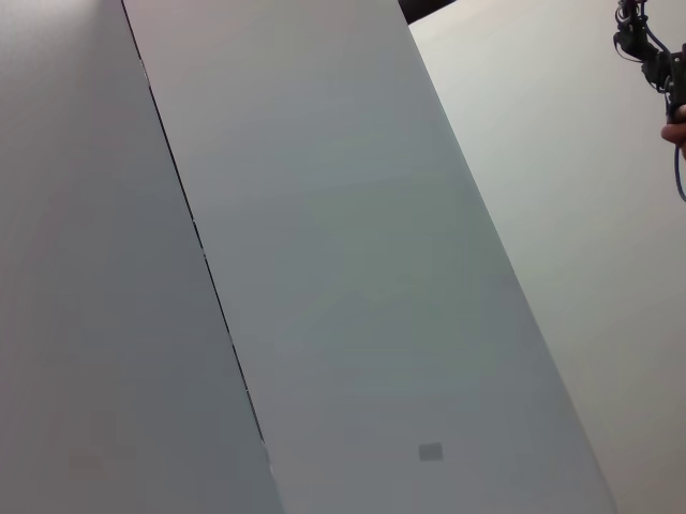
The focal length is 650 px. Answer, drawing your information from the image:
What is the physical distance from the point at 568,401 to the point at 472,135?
4.720 ft

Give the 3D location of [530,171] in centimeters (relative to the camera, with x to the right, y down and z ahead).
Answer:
(61.1, -27.8, 206.5)

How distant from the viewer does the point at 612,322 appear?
189.3 cm

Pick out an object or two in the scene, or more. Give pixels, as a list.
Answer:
- dark fixture [649, 48]

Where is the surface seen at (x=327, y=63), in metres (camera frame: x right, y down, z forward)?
(-0.012, -0.289, 0.962)

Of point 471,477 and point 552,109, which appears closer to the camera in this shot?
point 471,477

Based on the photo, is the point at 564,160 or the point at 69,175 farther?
the point at 564,160

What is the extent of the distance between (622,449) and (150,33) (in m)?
1.623

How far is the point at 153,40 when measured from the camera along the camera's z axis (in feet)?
3.176

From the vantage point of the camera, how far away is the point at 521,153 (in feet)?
6.843

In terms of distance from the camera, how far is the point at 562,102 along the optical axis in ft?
6.744

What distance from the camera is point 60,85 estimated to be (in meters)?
0.797

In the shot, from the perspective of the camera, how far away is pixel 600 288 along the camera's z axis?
6.300ft

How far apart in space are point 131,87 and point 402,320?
500mm

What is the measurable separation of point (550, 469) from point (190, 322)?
50.3cm

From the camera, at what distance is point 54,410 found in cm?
61.8

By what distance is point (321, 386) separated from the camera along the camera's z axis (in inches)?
34.27

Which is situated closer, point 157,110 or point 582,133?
point 157,110
